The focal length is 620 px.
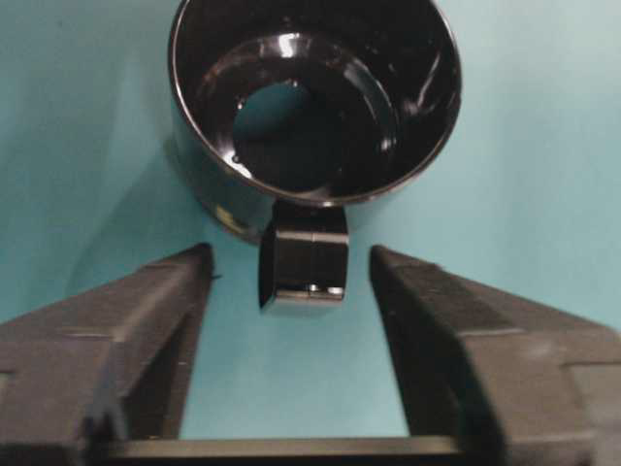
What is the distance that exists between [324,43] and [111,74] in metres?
0.072

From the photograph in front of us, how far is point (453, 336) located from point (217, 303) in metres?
0.098

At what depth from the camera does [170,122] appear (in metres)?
0.200

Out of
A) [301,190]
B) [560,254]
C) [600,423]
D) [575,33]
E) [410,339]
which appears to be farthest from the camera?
[575,33]

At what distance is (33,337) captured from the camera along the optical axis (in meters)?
0.093

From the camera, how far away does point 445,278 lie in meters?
0.129

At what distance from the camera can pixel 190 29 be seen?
0.150 meters

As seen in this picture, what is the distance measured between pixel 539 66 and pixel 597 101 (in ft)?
0.083

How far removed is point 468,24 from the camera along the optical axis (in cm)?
22.9

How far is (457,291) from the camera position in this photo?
119 mm

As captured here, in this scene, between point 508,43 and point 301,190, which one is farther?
point 508,43

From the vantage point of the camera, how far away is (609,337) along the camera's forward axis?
95 millimetres

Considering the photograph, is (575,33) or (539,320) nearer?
(539,320)

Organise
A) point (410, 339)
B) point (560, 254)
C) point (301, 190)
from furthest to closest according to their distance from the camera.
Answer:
point (560, 254) > point (301, 190) > point (410, 339)

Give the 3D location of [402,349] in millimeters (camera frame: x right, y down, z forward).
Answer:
(24, 27, 141)

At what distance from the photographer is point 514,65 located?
22.8cm

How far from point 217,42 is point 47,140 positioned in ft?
0.216

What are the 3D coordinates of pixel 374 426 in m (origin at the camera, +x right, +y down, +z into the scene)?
(0.023, 0.060, 0.187)

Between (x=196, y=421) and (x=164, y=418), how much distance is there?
5.6 centimetres

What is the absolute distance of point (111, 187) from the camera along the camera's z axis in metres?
0.192

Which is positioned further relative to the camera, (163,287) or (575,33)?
(575,33)

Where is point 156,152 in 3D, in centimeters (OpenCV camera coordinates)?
(-4.5, -2.4, 19.7)

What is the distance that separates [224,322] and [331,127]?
2.68 inches
